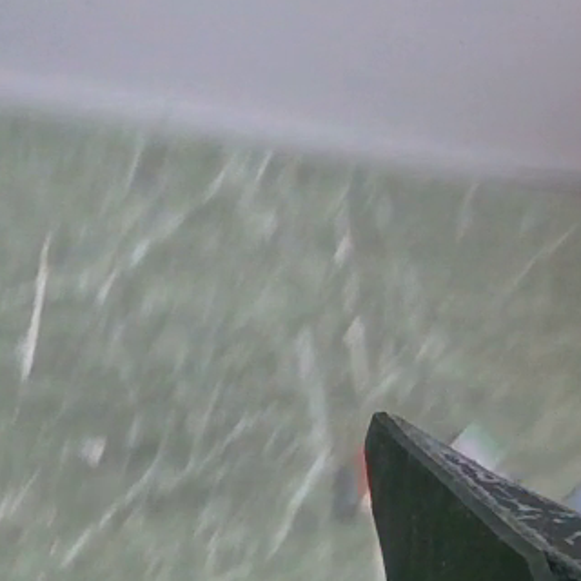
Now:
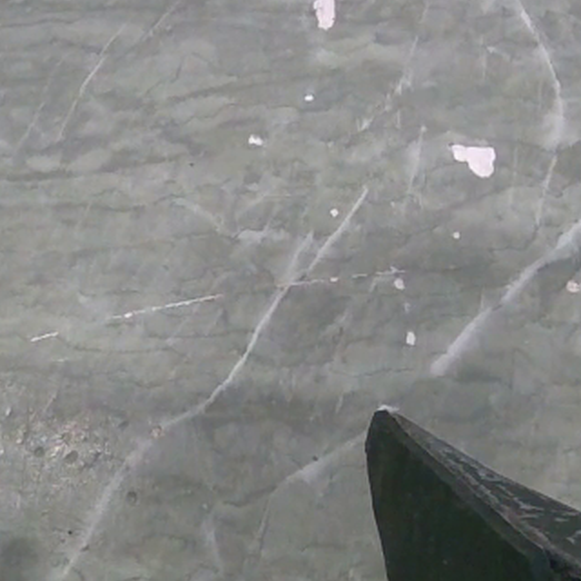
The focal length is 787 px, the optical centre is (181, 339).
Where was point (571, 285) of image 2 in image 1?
[130, 519]
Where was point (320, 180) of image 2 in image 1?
[19, 464]
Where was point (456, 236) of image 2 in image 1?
[81, 494]
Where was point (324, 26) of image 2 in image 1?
[28, 373]
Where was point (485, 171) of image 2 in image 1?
[99, 459]
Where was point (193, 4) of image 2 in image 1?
out of view
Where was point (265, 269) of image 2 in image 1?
out of view
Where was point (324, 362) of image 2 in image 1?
[14, 560]
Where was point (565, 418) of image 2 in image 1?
out of view
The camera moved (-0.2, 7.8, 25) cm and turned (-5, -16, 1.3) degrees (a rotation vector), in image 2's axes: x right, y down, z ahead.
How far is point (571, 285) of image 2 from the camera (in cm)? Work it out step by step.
Match in image 1: (130, 519)
Lens distortion: small
Corrected for the turn = (130, 519) rotated by (5, 16, -1.3) degrees = (355, 449)
Shift in x = 355 - 571 = -216 px
Pixels from centre = 355 - 181 = 174 px
Depth = (focal length * move right - pixels from centre * move ahead) / shift = (787 * (-0.2) - 174 * 25) / (-216) = (-157.4 - 4350) / (-216) = -4507.4 / (-216) = 20.9 cm
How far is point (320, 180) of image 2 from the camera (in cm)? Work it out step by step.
Match in image 1: (19, 464)
Lens distortion: small
Corrected for the turn = (19, 464) rotated by (5, 16, -1.3) degrees = (244, 393)
Shift in y = 393 - 180 = 213 px
Pixels from centre = 393 - 339 = 54 px
Depth = (focal length * move down - pixels from centre * move ahead) / shift = (787 * 7.8 - 54 * 25) / 213 = (6138.6 - 1350) / 213 = 4788.6 / 213 = 22.5 cm
